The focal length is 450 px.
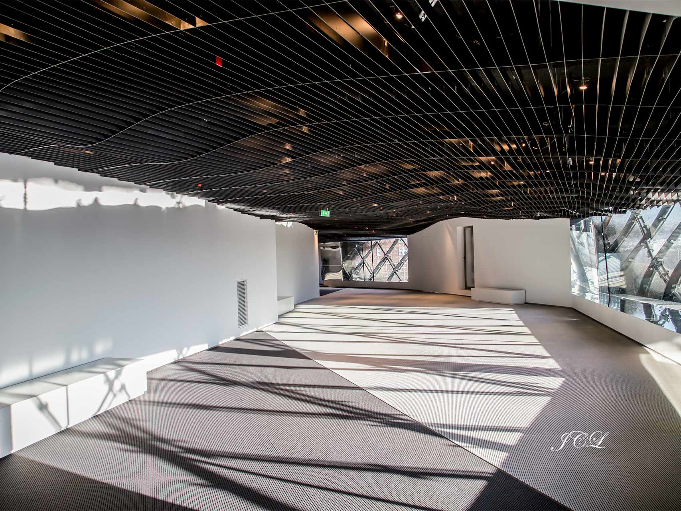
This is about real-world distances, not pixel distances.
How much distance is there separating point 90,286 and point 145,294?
1.52 meters

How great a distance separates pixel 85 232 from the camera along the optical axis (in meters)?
7.67

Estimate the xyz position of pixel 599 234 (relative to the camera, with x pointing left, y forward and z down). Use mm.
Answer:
(-9576, 16761, -788)

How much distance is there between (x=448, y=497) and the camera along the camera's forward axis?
168 inches

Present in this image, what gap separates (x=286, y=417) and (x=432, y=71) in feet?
16.4

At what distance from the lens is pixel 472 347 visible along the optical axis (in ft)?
37.8

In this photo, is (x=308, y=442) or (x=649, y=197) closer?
(x=308, y=442)

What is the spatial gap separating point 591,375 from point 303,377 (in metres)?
5.45

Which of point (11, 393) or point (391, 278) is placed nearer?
point (11, 393)

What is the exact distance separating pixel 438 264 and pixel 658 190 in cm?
1740

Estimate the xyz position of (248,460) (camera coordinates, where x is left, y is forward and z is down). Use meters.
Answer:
(1.05, 5.10, 2.34)

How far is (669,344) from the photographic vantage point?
32.2 feet

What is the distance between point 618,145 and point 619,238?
9578mm

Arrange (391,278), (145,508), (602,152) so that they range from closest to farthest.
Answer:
(145,508), (602,152), (391,278)

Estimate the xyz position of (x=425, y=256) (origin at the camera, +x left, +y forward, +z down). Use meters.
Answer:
(-5.55, 29.64, 0.04)

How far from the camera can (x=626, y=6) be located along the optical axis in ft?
9.15

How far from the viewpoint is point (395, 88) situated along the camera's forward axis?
4774mm

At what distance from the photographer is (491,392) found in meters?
7.68

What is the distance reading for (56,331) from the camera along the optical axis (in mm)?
7010

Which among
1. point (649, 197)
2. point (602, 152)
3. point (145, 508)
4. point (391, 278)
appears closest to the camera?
point (145, 508)

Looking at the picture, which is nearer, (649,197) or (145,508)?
(145,508)

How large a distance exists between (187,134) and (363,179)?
4.76m

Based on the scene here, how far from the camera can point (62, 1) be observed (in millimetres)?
2935
